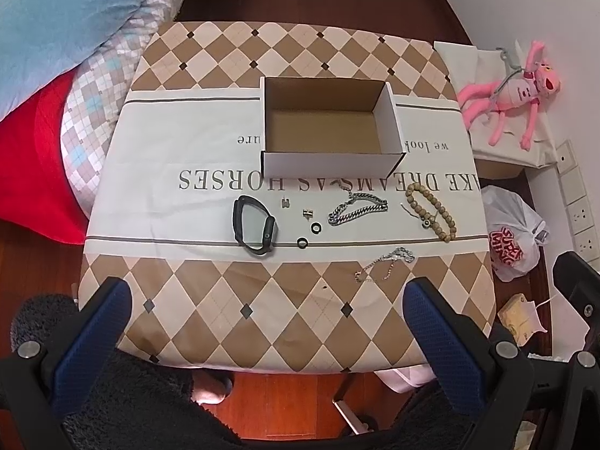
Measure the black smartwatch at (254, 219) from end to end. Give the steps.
Real size ≈ 7.2 cm
Edges: (254, 198), (254, 254)
Size in the image = 254 − 198 = 56 px
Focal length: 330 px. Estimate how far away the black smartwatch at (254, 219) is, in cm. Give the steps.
Distance = focal length × real size ÷ size in the image = 330 × 7.2 ÷ 56 = 42.4 cm
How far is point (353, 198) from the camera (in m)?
0.43
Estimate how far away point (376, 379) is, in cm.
70.3
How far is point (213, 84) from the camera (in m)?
0.51
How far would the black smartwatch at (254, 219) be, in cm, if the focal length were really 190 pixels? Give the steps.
Distance = focal length × real size ÷ size in the image = 190 × 7.2 ÷ 56 = 24.4 cm
